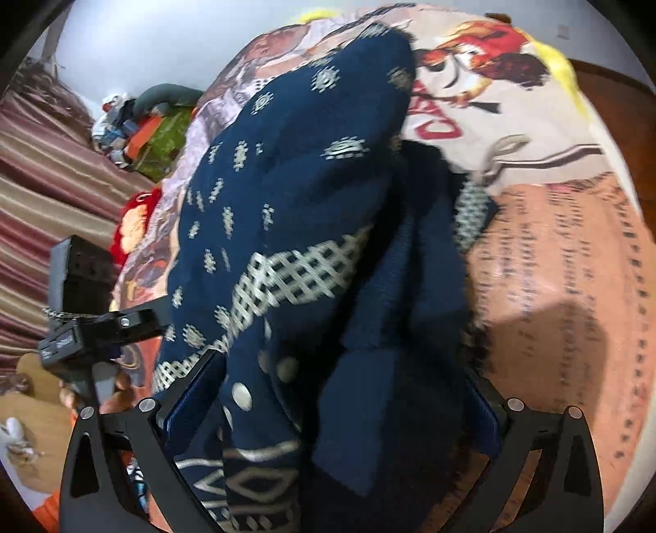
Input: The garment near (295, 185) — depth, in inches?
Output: approx. 2.7 inches
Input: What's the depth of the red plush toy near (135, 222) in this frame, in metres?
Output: approx. 0.555 metres
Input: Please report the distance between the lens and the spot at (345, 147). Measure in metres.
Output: approx. 0.066 metres
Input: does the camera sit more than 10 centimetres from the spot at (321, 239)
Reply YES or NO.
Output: NO
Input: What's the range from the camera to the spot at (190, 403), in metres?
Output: approx. 0.070 metres
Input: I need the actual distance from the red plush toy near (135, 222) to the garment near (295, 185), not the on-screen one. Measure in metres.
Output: approx. 0.746 metres
